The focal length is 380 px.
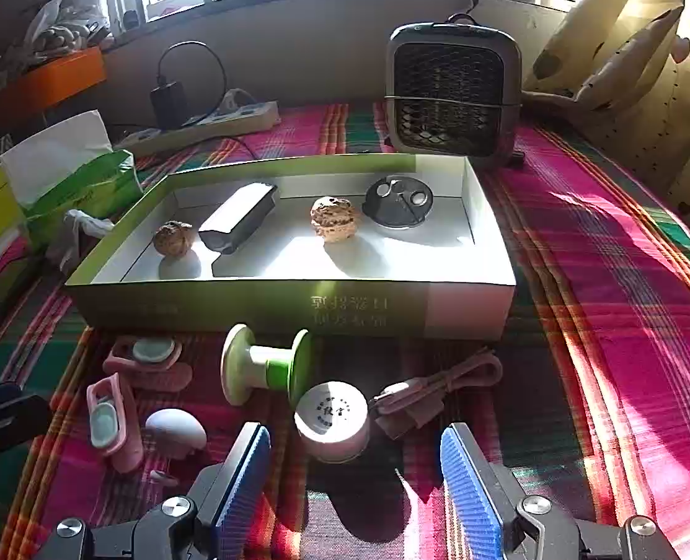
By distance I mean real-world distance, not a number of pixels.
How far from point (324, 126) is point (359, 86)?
191 mm

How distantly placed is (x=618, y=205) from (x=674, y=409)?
0.715 ft

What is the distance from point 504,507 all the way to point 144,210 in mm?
288

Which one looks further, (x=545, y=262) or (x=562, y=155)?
(x=562, y=155)

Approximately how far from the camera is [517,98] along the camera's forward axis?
10.54 inches

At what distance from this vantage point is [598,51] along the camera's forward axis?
1.376 ft

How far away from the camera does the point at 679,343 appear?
15.6cm

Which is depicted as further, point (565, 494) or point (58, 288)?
point (58, 288)

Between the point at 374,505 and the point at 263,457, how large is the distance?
0.046 metres

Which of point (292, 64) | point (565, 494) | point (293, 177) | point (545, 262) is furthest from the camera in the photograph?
point (292, 64)

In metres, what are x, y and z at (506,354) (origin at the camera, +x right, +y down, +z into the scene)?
(0.075, 0.033, 0.164)

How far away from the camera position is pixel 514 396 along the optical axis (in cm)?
14.6

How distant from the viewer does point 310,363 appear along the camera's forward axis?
168mm

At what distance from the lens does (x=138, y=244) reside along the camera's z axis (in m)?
0.254

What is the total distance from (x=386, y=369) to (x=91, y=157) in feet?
1.223

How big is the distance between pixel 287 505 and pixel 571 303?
0.580 ft

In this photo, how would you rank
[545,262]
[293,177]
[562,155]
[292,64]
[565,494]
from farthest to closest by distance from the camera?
1. [292,64]
2. [562,155]
3. [293,177]
4. [545,262]
5. [565,494]

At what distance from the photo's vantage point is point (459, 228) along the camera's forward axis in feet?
0.798

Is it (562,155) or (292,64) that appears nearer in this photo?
(562,155)

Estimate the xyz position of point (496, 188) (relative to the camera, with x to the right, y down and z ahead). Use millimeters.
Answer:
(124, -79, 293)

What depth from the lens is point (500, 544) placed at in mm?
60

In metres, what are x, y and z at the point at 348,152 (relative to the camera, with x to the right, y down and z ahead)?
(0.003, -0.129, 0.370)

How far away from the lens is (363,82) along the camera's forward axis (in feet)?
1.914
